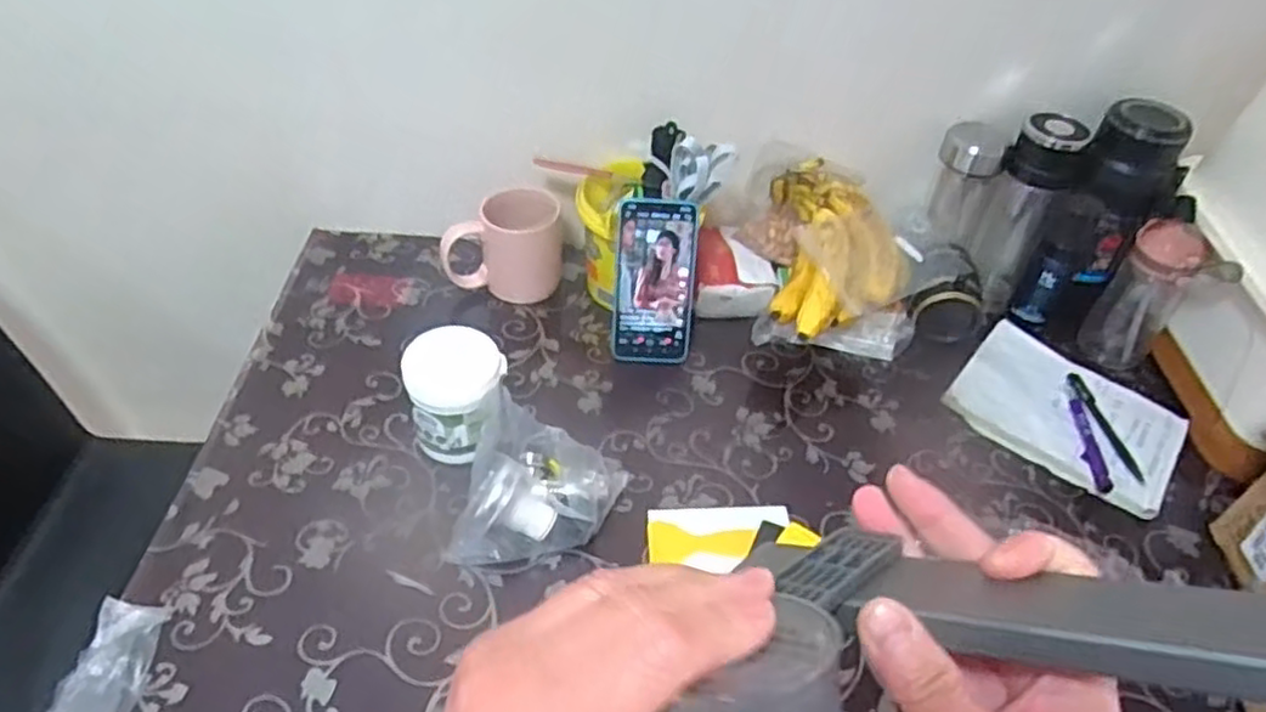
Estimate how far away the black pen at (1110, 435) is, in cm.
80.7
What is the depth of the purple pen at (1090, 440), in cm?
79.6
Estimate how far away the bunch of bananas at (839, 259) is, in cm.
84.9
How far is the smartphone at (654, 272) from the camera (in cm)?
83.7
